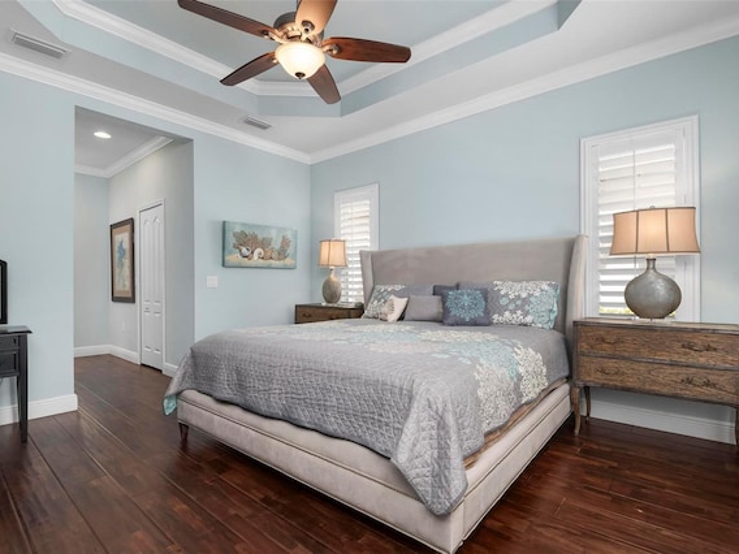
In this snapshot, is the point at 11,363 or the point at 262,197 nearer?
the point at 11,363

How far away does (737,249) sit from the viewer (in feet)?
8.82

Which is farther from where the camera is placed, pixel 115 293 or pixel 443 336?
pixel 115 293

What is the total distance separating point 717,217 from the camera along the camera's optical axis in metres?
2.76

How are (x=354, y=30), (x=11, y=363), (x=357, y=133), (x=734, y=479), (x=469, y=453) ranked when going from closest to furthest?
(x=469, y=453)
(x=734, y=479)
(x=11, y=363)
(x=354, y=30)
(x=357, y=133)

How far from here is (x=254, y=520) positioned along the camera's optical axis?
1.79m

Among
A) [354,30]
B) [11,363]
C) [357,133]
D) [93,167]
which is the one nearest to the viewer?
[11,363]

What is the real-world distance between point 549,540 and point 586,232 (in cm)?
241

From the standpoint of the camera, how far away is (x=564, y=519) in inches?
72.0

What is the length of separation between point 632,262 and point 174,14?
13.3 ft

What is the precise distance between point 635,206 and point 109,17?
171 inches

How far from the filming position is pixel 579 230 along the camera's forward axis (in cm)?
329

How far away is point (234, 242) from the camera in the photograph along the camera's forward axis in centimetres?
462

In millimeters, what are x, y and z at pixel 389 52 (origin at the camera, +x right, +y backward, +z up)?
(124, -2459, 1405)

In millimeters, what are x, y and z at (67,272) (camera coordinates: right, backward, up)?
(-2655, -3397, 41)

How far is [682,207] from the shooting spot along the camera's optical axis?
2602mm

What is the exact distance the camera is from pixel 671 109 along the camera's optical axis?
2932 millimetres

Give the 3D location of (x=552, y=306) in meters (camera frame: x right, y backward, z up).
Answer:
(1.44, -3.13, -0.23)

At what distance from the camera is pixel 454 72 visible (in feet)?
11.0

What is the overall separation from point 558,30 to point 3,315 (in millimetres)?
4676

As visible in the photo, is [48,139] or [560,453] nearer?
[560,453]

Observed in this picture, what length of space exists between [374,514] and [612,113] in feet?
11.1

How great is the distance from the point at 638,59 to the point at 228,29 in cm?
325
